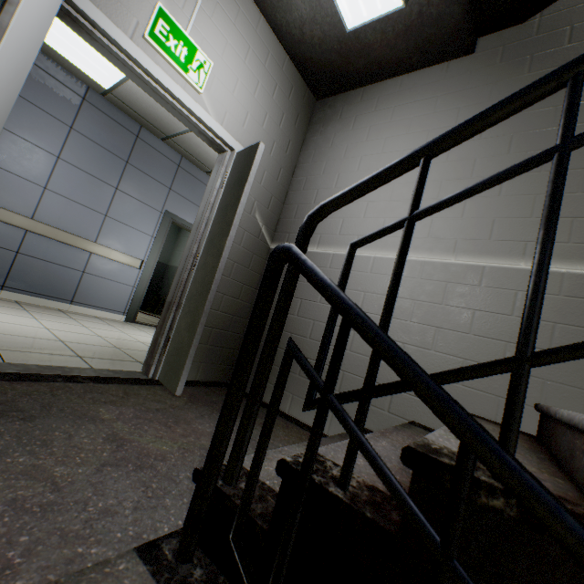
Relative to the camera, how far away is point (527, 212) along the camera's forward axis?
193 centimetres

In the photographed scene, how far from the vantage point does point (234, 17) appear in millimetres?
2455

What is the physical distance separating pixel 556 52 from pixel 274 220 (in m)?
2.54

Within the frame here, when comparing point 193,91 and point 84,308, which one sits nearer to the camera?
point 193,91

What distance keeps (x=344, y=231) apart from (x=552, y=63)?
1.86 meters

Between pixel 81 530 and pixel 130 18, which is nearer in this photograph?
pixel 81 530

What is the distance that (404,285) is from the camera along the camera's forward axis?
2.26m

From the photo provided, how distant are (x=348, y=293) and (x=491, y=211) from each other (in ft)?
3.87

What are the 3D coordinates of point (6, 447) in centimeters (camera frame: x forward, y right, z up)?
(105, -103, -56)

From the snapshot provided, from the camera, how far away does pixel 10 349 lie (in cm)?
206

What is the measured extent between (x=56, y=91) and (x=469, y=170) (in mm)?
5340

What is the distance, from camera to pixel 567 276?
1726 millimetres

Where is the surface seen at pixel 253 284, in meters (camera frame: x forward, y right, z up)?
(3.09, -0.41, 0.08)

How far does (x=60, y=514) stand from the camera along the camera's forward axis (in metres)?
0.84

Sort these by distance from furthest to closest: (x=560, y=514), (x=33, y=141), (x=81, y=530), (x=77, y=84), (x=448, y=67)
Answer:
(x=77, y=84) → (x=33, y=141) → (x=448, y=67) → (x=81, y=530) → (x=560, y=514)

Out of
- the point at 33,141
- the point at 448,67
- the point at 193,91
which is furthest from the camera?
the point at 33,141

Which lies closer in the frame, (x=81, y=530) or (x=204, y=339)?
(x=81, y=530)

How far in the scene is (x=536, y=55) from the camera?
217 centimetres

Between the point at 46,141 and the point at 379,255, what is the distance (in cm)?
482

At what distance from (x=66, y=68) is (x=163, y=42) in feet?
11.2

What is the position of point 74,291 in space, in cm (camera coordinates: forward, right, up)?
(460, -343, 1)

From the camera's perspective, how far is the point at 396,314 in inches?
87.8

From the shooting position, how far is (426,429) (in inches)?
71.4
